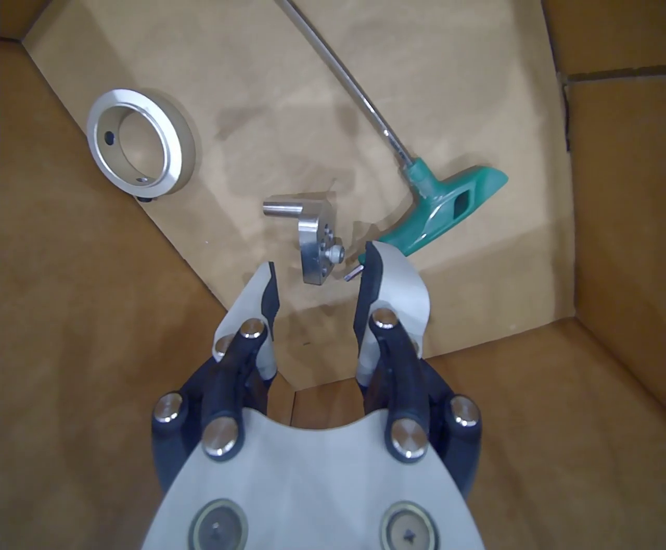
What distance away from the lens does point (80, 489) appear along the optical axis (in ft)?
0.236

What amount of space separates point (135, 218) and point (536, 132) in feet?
0.705

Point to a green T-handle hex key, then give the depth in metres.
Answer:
(447,201), 0.115 metres

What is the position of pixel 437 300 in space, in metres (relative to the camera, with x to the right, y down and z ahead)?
(0.075, 0.025, 0.162)

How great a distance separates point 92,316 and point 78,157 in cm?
8.5

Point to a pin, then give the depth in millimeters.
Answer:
(316,237), 118 millimeters

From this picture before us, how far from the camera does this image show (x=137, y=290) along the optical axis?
123 mm

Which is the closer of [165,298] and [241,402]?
[241,402]

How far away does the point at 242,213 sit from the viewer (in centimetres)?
14.2

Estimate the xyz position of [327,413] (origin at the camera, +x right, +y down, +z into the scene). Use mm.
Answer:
(3, 118, 190)

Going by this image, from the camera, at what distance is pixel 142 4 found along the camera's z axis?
0.313 feet

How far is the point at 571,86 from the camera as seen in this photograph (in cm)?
9.4

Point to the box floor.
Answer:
[290,67]

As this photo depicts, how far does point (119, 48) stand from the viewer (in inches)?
4.10

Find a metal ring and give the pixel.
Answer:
[140, 144]

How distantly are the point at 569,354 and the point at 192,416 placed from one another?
8.63 inches

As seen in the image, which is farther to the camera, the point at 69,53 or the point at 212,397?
the point at 69,53

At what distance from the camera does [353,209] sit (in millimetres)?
136

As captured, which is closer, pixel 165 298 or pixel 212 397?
pixel 212 397

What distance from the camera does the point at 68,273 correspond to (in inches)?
3.86

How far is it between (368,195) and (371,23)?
0.072m
